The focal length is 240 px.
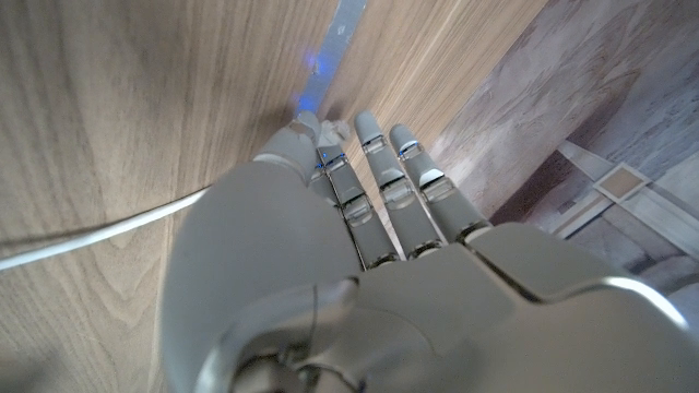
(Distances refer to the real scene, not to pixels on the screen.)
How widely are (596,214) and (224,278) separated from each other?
34.3cm

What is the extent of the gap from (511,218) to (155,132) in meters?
0.361

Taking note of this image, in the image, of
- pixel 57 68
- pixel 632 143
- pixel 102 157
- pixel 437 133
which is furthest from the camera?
pixel 437 133

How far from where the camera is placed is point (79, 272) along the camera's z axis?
15.0 cm

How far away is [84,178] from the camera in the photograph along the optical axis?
0.375 ft

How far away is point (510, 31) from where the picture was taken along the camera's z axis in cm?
27.0

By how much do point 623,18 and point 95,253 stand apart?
466mm

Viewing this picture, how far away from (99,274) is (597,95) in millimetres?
447

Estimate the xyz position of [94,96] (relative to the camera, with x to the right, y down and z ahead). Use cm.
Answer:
(-9.8, -3.8, 9.5)

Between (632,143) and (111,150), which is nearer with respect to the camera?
(111,150)

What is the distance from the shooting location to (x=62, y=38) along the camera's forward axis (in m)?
0.080

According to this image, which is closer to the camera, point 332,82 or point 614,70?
point 332,82

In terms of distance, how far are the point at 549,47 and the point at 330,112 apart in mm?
275

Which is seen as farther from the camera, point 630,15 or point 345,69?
point 630,15

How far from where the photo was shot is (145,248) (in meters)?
0.170

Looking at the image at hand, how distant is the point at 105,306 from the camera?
187 mm

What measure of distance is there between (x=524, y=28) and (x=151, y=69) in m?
0.377

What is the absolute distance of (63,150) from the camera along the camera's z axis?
0.102 meters

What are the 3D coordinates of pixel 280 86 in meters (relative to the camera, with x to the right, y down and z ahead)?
(-0.038, -0.063, 0.143)

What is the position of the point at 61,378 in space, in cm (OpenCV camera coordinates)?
(-25.5, 14.6, 22.0)

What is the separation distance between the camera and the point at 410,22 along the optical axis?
169 millimetres

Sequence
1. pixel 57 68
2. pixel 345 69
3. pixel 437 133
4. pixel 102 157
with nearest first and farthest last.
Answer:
pixel 57 68
pixel 102 157
pixel 345 69
pixel 437 133

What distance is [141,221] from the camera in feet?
0.487
